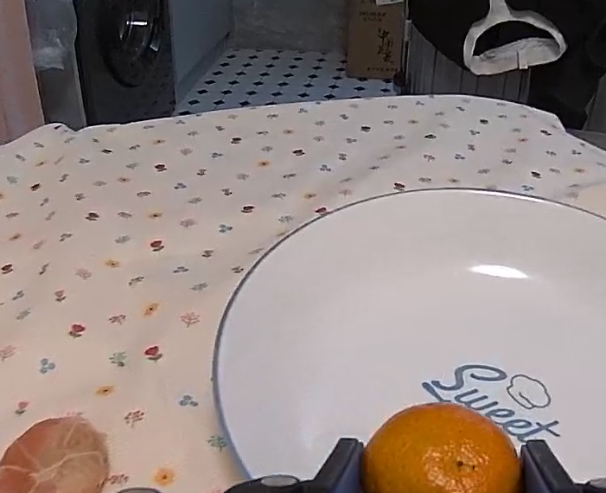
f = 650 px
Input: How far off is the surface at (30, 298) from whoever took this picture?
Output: Close to 29.9cm.
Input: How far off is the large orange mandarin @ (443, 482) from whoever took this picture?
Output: Close to 12.5cm.
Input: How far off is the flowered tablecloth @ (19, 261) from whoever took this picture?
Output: Close to 33.1cm.
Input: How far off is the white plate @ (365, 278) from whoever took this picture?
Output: Close to 27.6cm.
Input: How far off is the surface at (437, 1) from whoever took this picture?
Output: Close to 107.5cm.
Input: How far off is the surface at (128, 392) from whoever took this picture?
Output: Close to 25.0cm.
